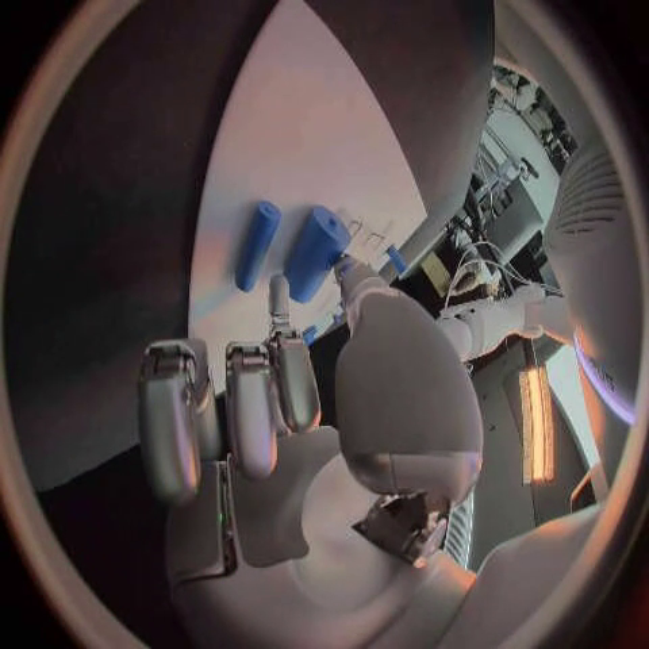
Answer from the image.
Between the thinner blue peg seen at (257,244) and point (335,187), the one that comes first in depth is the thinner blue peg seen at (257,244).
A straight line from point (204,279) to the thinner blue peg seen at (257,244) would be 4 cm long.
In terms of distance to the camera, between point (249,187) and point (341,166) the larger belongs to point (341,166).
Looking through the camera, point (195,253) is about 9 cm away.
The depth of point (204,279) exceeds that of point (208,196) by 3 cm.
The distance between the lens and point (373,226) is 20 cm.
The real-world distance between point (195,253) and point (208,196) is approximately 3 cm.
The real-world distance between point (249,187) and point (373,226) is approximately 16 cm.
